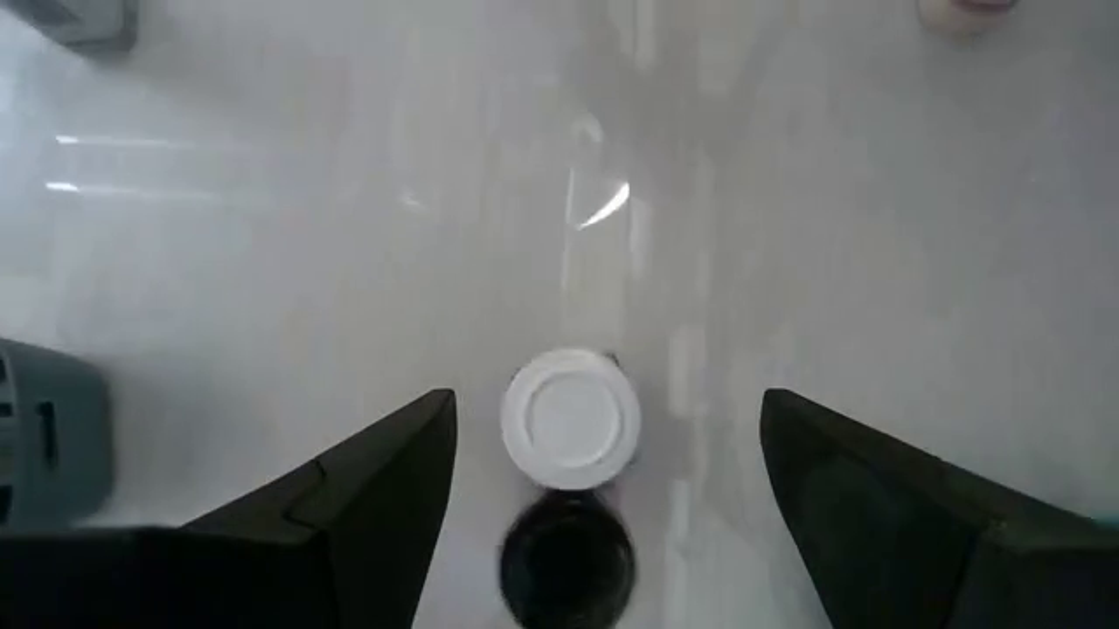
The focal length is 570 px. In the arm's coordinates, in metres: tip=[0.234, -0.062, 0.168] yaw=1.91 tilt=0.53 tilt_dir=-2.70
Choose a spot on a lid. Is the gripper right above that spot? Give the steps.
Lid: at (569, 409)
Going straight down, the gripper lands at: (608, 419)
Error right in the picture ≈ -0.013 m
Error up in the picture ≈ 0.003 m
Picture right, in the arm's axes = (cos(yaw), sin(yaw)) = (cos(1.91), sin(1.91)) = (-0.333, 0.943)
Picture up, in the arm's axes = (-sin(yaw), cos(yaw)) = (-0.943, -0.333)
Move = error right × picture right + error up × picture up = -0.013 × (-0.333, 0.943) + 0.003 × (-0.943, -0.333) = (0.002, -0.013) m
New position = tip + move = (0.234, -0.062) + (0.002, -0.013) = (0.236, -0.075) m
Length of the move = √(0.002² + (-0.013)²) = 0.013 m
Lined up (within 0.02 m)? 0.013 < 0.02, so yes
